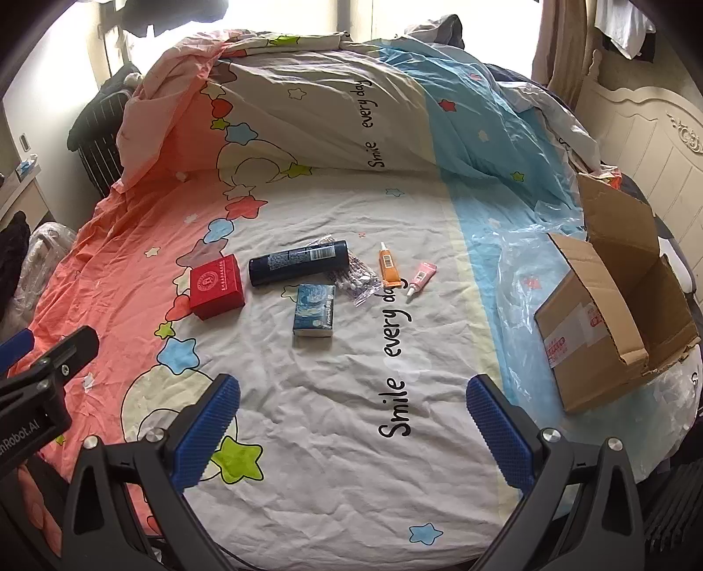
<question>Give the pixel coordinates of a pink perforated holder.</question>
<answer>There isn't a pink perforated holder in this view.</answer>
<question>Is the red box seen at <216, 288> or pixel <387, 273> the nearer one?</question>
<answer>The red box seen at <216, 288> is in front.</answer>
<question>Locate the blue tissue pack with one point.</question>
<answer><314, 310></answer>
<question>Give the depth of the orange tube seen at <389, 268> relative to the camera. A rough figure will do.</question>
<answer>It's 36cm away.</answer>
